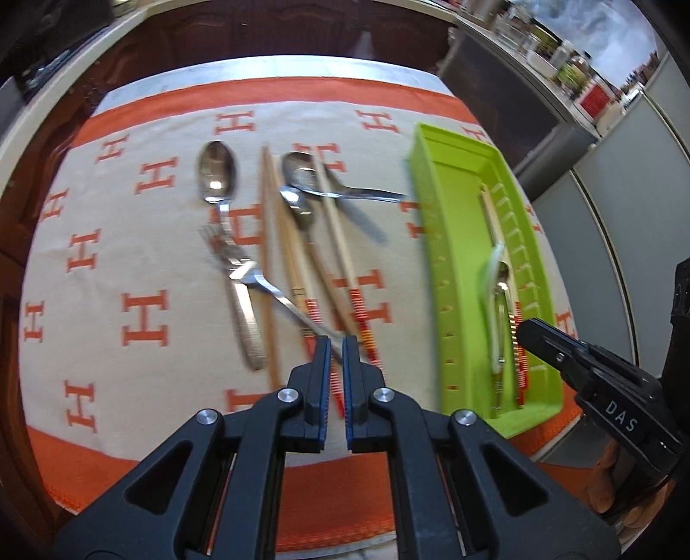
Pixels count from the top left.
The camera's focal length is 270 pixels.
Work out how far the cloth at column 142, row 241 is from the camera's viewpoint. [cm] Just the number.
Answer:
18.9
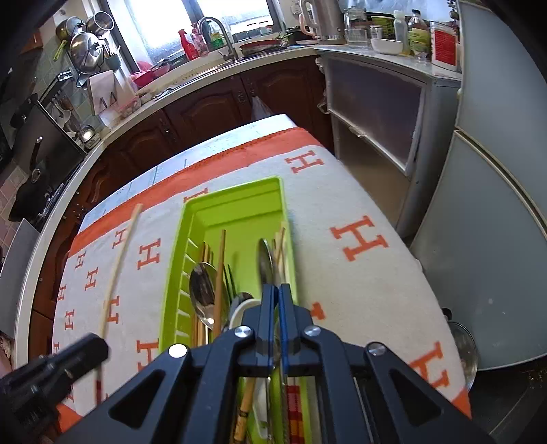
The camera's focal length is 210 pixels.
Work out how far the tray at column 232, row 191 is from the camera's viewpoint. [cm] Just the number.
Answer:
22.5
